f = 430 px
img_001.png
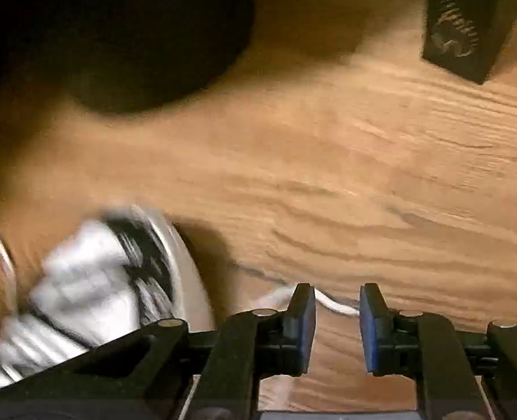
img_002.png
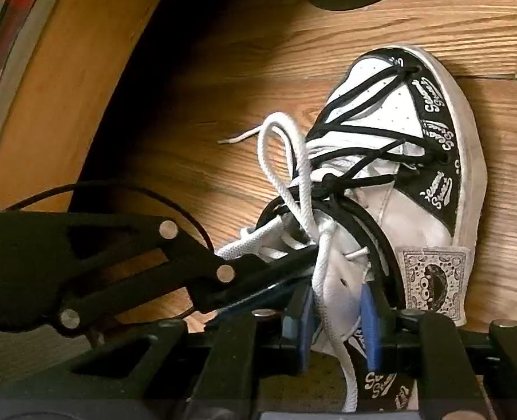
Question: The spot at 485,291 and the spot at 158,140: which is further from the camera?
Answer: It's the spot at 158,140.

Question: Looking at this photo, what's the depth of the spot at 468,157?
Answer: Depth: 21.5cm.

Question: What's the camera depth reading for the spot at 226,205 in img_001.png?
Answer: 26.4cm or so.

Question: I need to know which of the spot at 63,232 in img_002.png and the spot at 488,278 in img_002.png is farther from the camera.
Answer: The spot at 488,278 in img_002.png is the more distant one.

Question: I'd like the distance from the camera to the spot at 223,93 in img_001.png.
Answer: Somewhere near 30.8cm.

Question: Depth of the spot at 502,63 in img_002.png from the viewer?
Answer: Roughly 24.2cm.

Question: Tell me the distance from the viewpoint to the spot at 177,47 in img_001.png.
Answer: 26.6cm.

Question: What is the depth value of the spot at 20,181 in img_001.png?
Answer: The depth is 32.3cm.

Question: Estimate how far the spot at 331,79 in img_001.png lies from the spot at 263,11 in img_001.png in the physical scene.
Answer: Estimated: 10.8cm.

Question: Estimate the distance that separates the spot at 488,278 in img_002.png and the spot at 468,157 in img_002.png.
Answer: Looks like 7.1cm.

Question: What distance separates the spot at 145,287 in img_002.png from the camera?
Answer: It's about 14.9cm away.

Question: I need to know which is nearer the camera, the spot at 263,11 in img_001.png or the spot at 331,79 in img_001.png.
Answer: Closer: the spot at 331,79 in img_001.png

